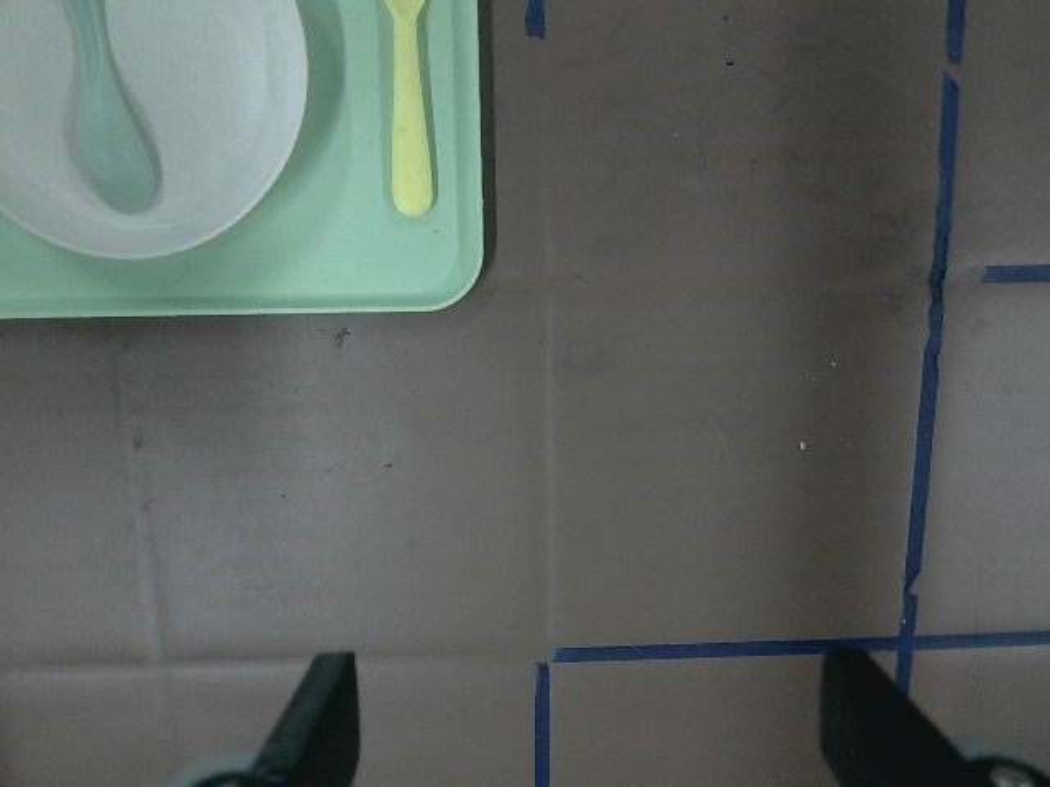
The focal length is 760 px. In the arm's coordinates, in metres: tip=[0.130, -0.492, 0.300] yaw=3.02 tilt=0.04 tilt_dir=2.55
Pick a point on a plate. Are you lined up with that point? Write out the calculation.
Plate: at (215, 148)
Where the gripper would land: (534, 430)
Gap right in the picture ≈ -0.173 m
Gap up in the picture ≈ 0.166 m
Picture right, in the arm's axes = (cos(yaw), sin(yaw)) = (cos(3.02), sin(3.02)) = (-0.993, 0.121)
Picture up, in the arm's axes = (-sin(yaw), cos(yaw)) = (-0.121, -0.993)
Move = gap right * picture right + gap up * picture up = -0.173 * (-0.993, 0.121) + 0.166 * (-0.121, -0.993) = (0.152, -0.186) m
New position = tip + move = (0.130, -0.492) + (0.152, -0.186) = (0.282, -0.678) m
Distance to move = sqrt(0.152^2 + (-0.186)^2) = 0.240 m
Lined up (within 0.02 m)? 0.240 >= 0.02, so no
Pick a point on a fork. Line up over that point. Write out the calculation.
Fork: at (412, 115)
Where the gripper would land: (534, 430)
Gap right in the picture ≈ -0.064 m
Gap up in the picture ≈ 0.182 m
Picture right, in the arm's axes = (cos(yaw), sin(yaw)) = (cos(3.02), sin(3.02)) = (-0.993, 0.121)
Picture up, in the arm's axes = (-sin(yaw), cos(yaw)) = (-0.121, -0.993)
Move = gap right * picture right + gap up * picture up = -0.064 * (-0.993, 0.121) + 0.182 * (-0.121, -0.993) = (0.042, -0.188) m
New position = tip + move = (0.130, -0.492) + (0.042, -0.188) = (0.172, -0.680) m
Distance to move = sqrt(0.042^2 + (-0.188)^2) = 0.193 m
Lined up before moving (within 0.02 m)? 0.193 >= 0.02, so no
